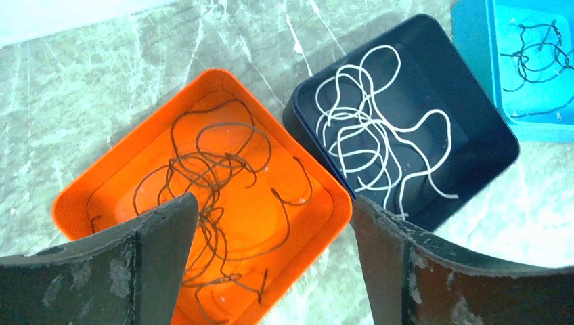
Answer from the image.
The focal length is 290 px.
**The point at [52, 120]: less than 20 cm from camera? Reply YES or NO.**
NO

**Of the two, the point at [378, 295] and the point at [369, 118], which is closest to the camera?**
the point at [378, 295]

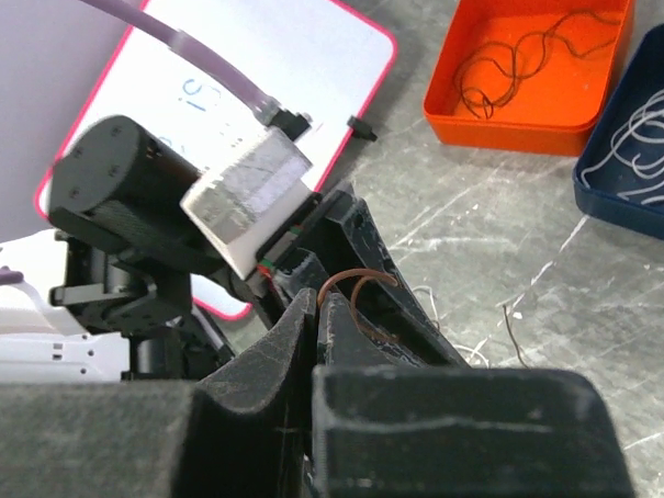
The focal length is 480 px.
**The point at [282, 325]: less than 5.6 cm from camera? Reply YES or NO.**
NO

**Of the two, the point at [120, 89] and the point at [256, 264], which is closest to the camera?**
the point at [256, 264]

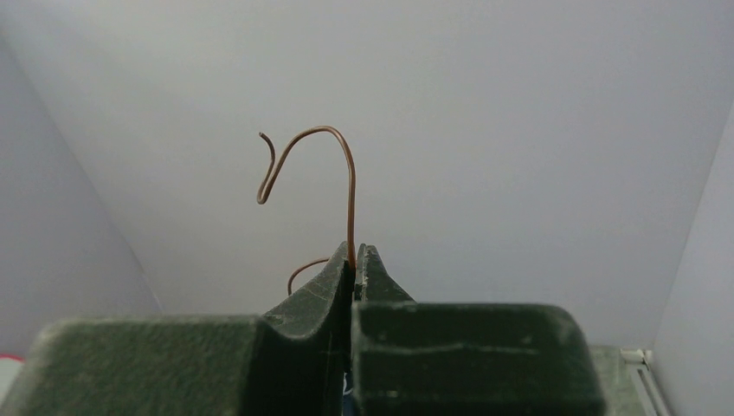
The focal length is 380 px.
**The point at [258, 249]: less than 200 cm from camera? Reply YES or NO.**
YES

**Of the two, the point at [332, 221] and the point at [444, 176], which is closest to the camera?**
the point at [444, 176]

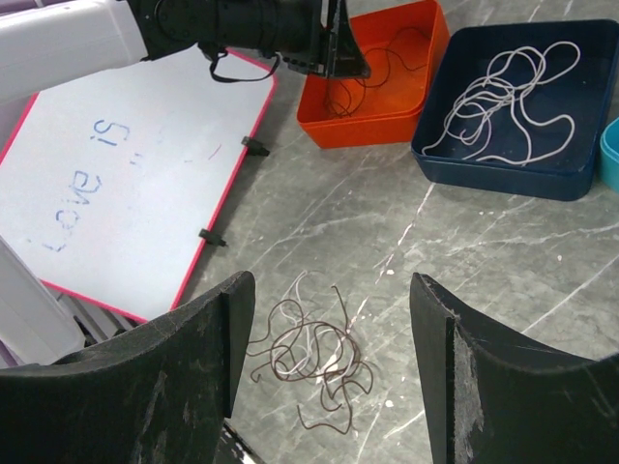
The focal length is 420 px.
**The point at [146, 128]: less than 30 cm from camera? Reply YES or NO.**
NO

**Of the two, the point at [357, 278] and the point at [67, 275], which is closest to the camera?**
the point at [357, 278]

